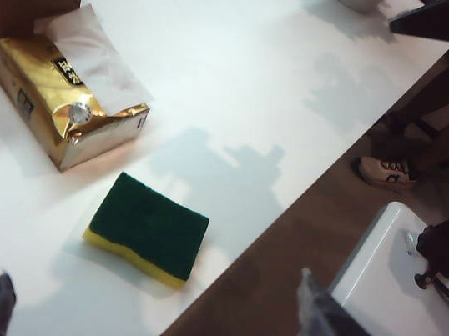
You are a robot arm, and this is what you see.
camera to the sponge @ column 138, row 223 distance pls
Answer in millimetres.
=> Depth: 352 millimetres.
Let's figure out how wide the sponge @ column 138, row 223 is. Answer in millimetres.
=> Roughly 68 millimetres.
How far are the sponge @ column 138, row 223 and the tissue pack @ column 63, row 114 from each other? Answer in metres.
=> Close to 0.123 metres.
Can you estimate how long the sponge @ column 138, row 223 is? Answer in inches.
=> Somewhere around 3.9 inches.
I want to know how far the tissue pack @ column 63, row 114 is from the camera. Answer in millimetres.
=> That's 353 millimetres.
